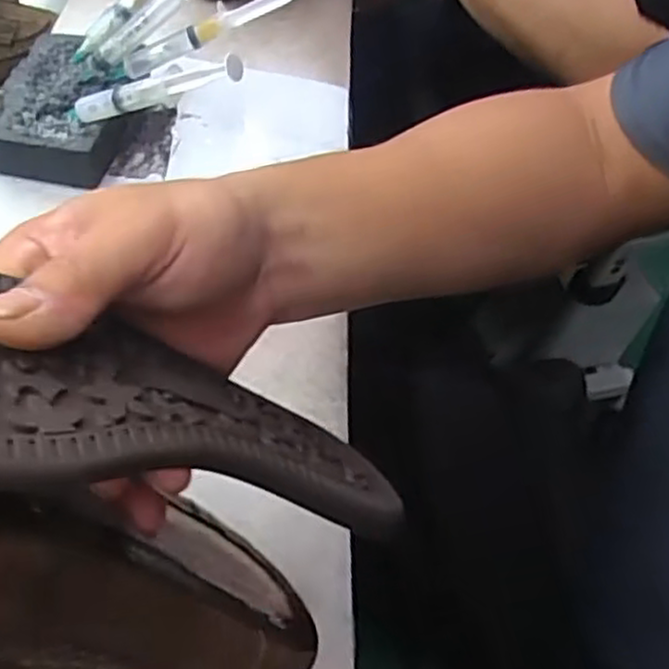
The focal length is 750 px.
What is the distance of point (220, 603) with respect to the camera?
0.26 metres

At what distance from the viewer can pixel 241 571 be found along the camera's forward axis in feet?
0.96

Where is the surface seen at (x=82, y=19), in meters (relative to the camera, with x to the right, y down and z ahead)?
(-0.226, -0.283, 0.615)

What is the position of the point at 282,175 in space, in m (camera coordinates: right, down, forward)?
(-0.022, -0.067, 0.306)

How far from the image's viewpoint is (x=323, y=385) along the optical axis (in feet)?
1.37

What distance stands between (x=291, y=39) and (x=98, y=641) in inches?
20.08

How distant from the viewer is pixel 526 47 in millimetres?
619

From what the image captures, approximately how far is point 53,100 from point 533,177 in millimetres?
311

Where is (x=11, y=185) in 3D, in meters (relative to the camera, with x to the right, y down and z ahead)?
(-0.216, -0.099, 0.466)

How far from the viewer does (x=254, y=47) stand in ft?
1.90

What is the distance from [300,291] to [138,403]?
0.361ft

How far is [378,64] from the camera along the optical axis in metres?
0.79

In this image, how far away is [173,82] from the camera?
41.7cm

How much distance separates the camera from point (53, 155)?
44.3 cm

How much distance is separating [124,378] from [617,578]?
0.889 ft

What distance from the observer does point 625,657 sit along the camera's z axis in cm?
37.6
